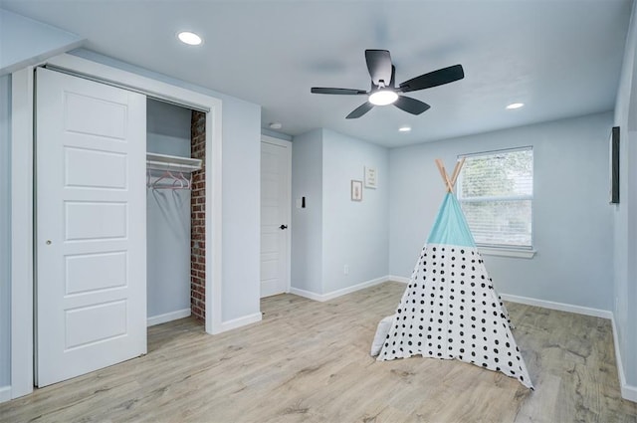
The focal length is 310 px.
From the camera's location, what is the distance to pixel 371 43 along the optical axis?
7.13ft

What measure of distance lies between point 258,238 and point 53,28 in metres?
2.34

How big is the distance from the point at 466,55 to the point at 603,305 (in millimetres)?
3431

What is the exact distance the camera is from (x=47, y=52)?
2.01 metres

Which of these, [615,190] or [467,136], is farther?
[467,136]

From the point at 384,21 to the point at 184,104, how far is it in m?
1.93

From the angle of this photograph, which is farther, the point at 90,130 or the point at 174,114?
the point at 174,114

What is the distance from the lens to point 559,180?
3.88 metres

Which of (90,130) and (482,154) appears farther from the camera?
(482,154)

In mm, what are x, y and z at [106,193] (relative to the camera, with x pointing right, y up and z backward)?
(-1649, 140, -2402)

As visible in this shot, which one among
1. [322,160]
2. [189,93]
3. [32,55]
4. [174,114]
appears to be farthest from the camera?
[322,160]

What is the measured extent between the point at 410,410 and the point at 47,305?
100 inches

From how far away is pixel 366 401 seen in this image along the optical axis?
6.58ft

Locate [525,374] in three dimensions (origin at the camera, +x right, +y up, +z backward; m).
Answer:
(1.49, -1.18, -2.22)

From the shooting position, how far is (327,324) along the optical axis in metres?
3.36

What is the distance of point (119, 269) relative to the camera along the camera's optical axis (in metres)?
2.47

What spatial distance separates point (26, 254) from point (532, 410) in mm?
3409

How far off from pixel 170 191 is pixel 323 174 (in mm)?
1949

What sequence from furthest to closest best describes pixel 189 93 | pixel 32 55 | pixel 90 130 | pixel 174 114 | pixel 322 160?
pixel 322 160 > pixel 174 114 > pixel 189 93 > pixel 90 130 > pixel 32 55

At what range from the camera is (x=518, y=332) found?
10.4 feet

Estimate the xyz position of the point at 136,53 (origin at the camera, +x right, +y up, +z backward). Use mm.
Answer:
(-1380, 1203, -2342)

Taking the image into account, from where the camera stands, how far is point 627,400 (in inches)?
78.7

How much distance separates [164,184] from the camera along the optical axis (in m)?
3.35
